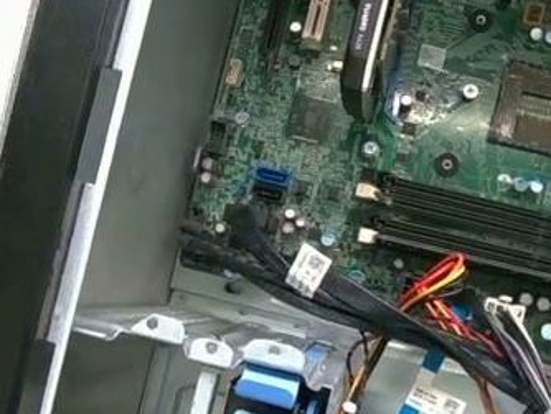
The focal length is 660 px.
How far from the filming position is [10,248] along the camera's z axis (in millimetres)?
182

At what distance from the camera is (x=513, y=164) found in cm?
31.8

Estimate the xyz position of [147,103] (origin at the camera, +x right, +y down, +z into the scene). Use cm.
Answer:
(-4.7, -3.8, 25.9)

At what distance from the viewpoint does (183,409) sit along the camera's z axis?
34.2 cm

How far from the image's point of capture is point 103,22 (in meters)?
0.19

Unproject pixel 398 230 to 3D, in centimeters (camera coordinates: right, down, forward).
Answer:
(5.9, 1.1, 31.2)

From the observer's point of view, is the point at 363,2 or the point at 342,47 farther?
the point at 342,47

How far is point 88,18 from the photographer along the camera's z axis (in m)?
0.19

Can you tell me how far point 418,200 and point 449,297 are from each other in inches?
2.27

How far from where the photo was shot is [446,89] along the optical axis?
328 mm

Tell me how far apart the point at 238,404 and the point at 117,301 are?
0.10 m

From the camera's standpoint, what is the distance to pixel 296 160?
13.15 inches

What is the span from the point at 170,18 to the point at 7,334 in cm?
13.9

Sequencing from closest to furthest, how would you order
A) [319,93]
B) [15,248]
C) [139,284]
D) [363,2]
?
[15,248] < [363,2] < [139,284] < [319,93]

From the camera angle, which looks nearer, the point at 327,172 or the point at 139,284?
the point at 139,284

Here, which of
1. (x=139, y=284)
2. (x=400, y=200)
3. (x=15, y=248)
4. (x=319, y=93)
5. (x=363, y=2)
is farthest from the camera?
(x=319, y=93)

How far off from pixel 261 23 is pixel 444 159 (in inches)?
4.52

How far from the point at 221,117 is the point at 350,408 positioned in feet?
0.53

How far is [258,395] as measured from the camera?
7.07 inches

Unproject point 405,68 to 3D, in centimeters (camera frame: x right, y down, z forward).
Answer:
(6.5, -6.9, 33.2)

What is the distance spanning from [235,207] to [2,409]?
137 millimetres

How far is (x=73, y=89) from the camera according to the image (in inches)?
7.27

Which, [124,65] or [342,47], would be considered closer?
[124,65]
